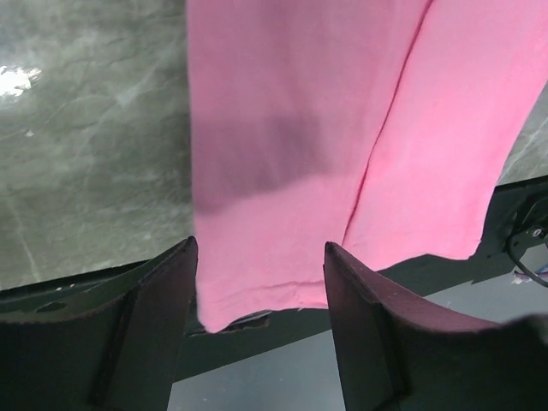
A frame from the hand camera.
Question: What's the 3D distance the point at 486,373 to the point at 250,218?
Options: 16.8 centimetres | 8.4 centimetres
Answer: 16.8 centimetres

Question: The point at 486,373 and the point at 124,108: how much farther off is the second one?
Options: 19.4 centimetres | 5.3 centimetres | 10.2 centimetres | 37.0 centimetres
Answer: 10.2 centimetres

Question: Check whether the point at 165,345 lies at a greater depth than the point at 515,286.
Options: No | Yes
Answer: No

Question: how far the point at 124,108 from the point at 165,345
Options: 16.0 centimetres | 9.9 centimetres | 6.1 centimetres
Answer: 9.9 centimetres

